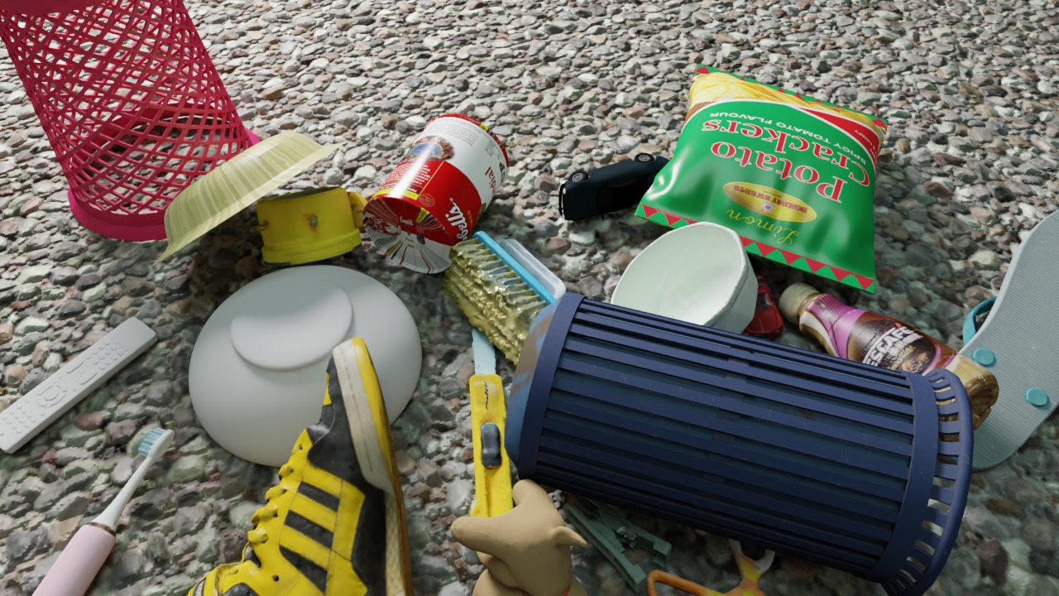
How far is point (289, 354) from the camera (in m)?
0.541
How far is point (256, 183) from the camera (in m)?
0.605
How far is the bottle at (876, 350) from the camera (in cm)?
56.6
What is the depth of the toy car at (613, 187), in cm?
69.8
